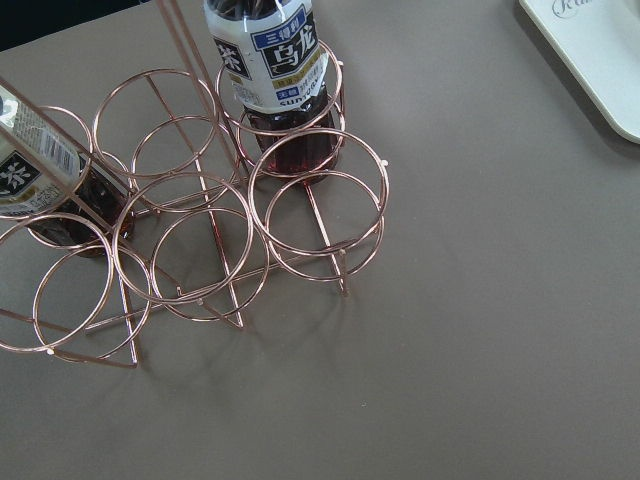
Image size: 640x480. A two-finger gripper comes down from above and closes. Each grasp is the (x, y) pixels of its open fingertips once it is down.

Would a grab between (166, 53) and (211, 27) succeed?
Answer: Yes

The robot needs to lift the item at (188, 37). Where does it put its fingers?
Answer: [[182, 63], [213, 52]]

